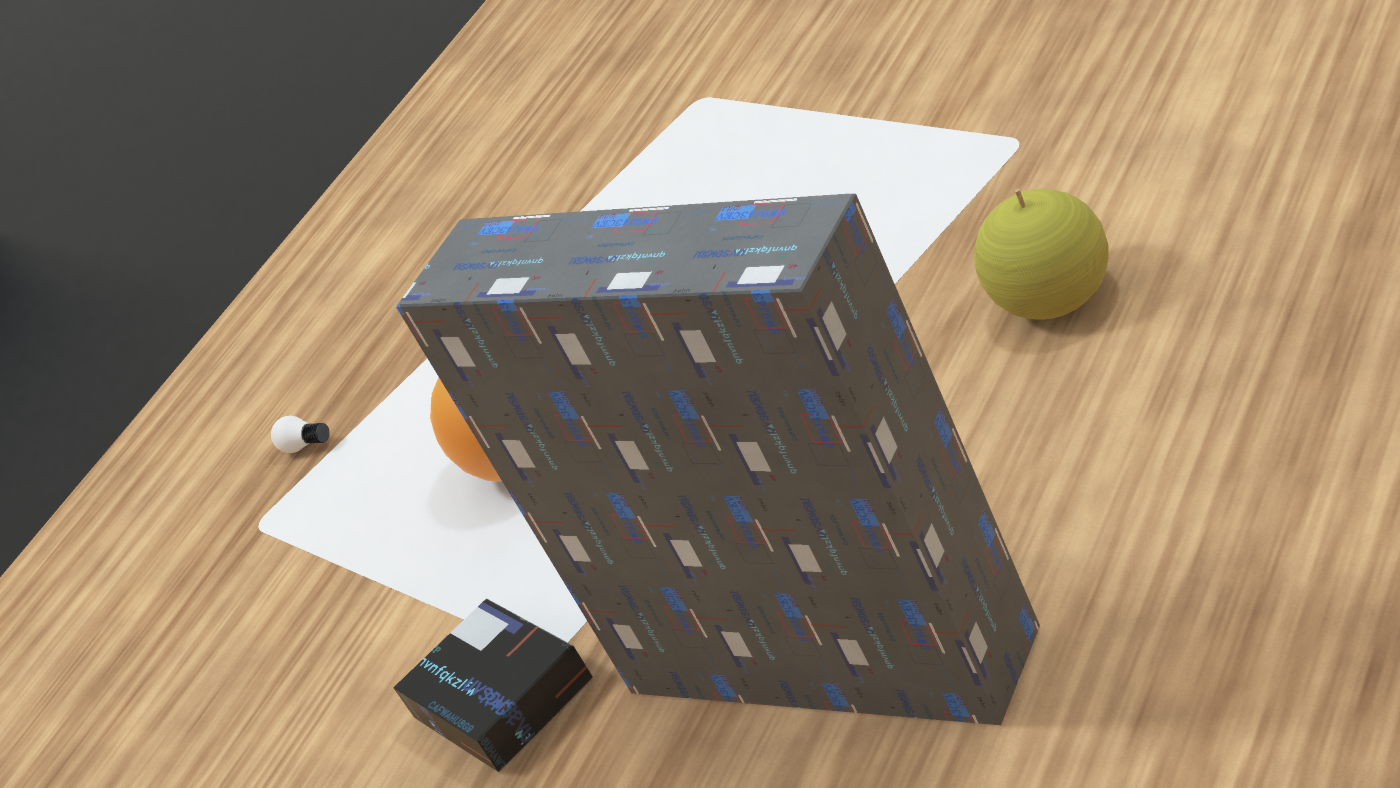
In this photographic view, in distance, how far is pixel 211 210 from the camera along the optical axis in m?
3.41

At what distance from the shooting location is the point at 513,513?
111.2 centimetres

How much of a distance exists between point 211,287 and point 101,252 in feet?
1.15

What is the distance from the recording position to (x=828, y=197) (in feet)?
2.53

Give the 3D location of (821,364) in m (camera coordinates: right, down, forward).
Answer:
(0.044, -0.011, 0.757)

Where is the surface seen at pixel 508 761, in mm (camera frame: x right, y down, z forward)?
(-88, 169, 967)

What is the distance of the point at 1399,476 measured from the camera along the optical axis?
2.916 feet

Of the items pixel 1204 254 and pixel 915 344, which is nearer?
pixel 915 344

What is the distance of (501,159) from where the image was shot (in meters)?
1.42

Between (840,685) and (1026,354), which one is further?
(1026,354)

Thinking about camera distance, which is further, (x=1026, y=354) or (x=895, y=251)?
(x=895, y=251)

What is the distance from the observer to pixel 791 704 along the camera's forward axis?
3.027 ft

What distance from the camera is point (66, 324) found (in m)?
3.30

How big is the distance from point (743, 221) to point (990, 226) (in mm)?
288

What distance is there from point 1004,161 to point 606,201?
0.27 m

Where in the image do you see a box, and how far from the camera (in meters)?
[493,683], 0.977 meters

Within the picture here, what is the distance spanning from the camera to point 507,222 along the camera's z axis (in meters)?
0.85

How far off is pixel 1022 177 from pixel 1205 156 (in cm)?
10.3
